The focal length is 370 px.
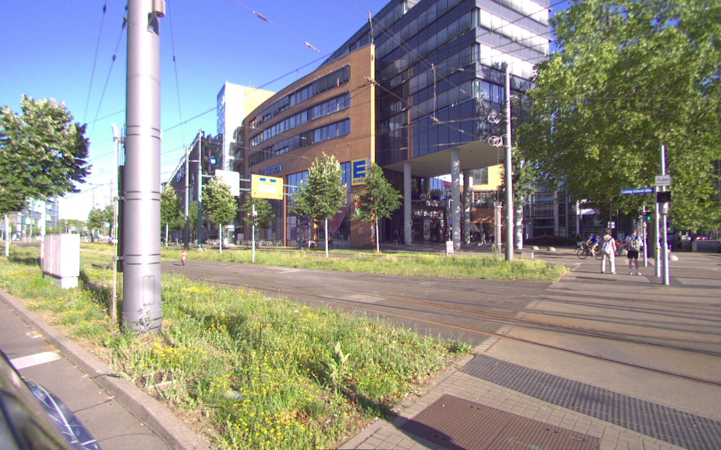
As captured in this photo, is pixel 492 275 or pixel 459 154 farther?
pixel 459 154

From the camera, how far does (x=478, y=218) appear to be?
69.7 meters

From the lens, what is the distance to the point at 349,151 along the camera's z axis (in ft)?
149

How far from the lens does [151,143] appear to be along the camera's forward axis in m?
5.39

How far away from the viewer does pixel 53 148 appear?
39.7 feet

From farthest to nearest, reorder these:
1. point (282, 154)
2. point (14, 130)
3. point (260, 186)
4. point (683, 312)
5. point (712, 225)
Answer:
point (282, 154) → point (260, 186) → point (712, 225) → point (14, 130) → point (683, 312)

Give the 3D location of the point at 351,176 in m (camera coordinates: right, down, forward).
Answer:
(-0.37, -5.45, 44.71)

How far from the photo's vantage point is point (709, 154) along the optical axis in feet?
94.3

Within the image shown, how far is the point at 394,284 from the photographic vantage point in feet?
42.6

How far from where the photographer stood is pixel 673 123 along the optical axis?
23214mm

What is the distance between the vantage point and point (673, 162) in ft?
89.2

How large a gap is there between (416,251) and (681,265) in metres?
20.6

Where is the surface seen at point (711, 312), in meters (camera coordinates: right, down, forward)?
(7.60, 1.85, 7.99)

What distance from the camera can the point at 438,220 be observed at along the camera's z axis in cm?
4860

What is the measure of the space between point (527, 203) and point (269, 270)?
18.3 meters

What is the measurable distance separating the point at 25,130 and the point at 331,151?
37207 millimetres

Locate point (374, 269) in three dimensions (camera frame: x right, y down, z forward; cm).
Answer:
(95, 219, 1856)

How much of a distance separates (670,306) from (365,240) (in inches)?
1385

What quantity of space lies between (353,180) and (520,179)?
22699 millimetres

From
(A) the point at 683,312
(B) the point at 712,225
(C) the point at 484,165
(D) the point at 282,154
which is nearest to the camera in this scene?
(A) the point at 683,312

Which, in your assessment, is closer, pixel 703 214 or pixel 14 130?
pixel 14 130

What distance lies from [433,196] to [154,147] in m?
46.1

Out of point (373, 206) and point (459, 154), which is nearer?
point (373, 206)
